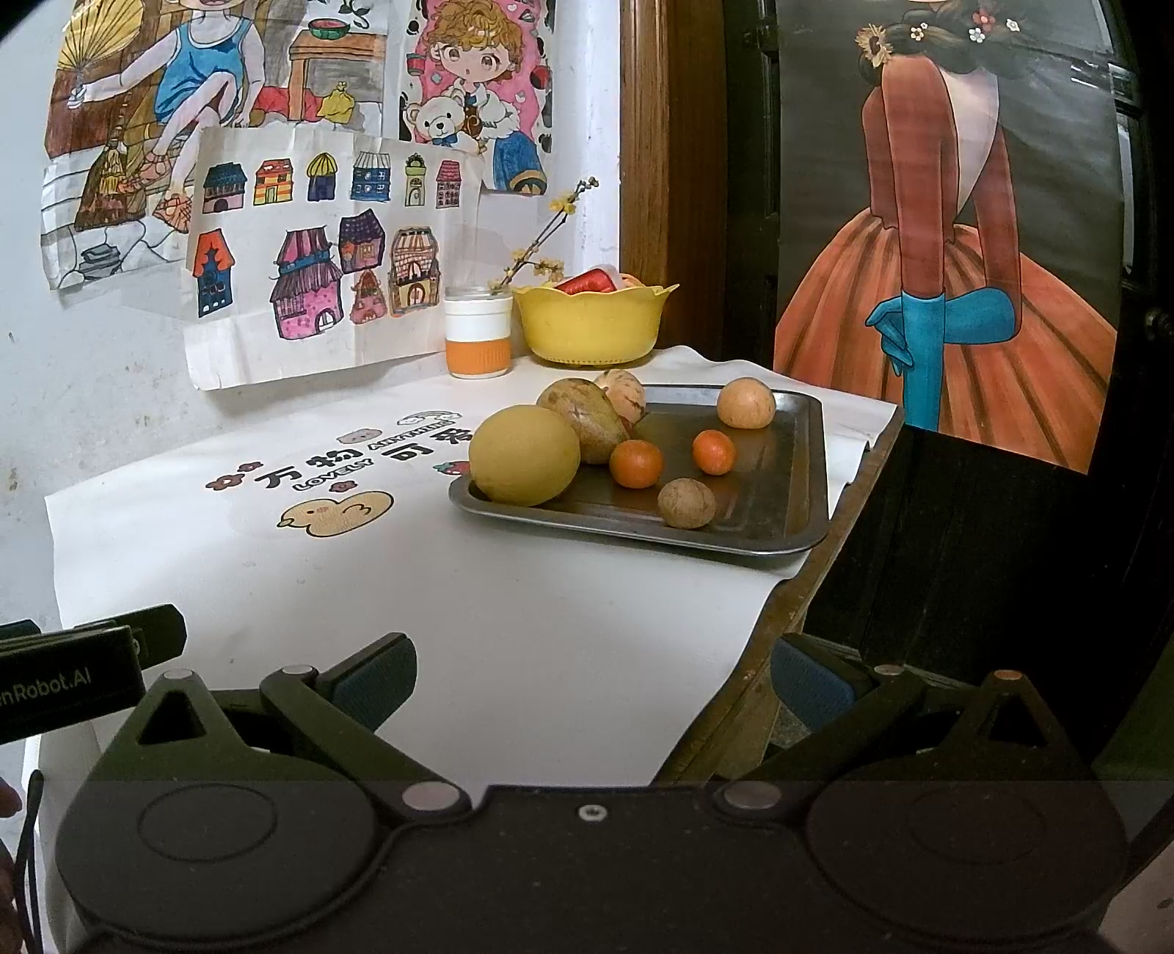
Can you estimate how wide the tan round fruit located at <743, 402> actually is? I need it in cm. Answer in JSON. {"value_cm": 4.6}
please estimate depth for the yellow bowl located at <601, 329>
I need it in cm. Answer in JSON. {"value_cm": 61.7}
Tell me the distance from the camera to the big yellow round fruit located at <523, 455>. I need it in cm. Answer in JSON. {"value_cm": 28.8}
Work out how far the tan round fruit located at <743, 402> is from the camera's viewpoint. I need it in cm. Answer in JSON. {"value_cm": 41.7}
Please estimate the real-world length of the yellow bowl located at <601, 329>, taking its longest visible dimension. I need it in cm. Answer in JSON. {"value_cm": 16.7}
